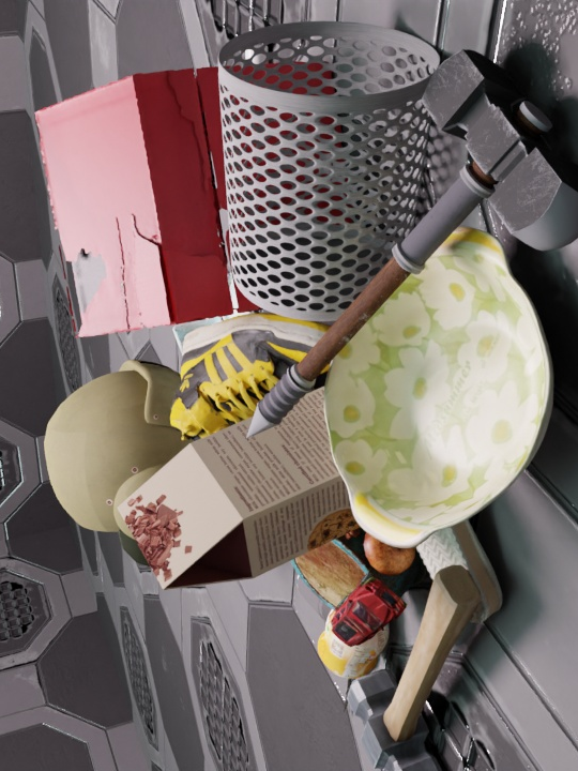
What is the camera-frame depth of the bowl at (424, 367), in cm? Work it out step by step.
Edge pixels: (536, 312), (349, 499)
Real span across the view ≈ 18.1 cm
Apparent span = √((536 − 349)² + (499 − 312)²) = 264 px
Focal length ≈ 980 px
Depth = focal length × real span ÷ apparent span = 980 × 18.1 ÷ 264 = 67.2 cm
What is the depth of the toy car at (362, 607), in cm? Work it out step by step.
Edge pixels: (335, 637), (392, 589)
Real span across the view ≈ 6.2 cm
Apparent span = √((392 − 335)² + (637 − 589)²) = 75 px
Depth = focal length × real span ÷ apparent span = 980 × 6.2 ÷ 75 = 81.0 cm
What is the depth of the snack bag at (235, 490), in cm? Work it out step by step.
Edge pixels: (137, 545), (335, 463)
Real span across the view ≈ 16.9 cm
Apparent span = √((335 − 137)² + (545 − 463)²) = 214 px
Depth = focal length × real span ÷ apparent span = 980 × 16.9 ÷ 214 = 77.4 cm
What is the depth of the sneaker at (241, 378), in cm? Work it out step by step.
Edge pixels: (290, 318), (184, 438)
Real span across the view ≈ 15.1 cm
Apparent span = √((290 − 184)² + (438 − 318)²) = 160 px
Depth = focal length × real span ÷ apparent span = 980 × 15.1 ÷ 160 = 92.5 cm
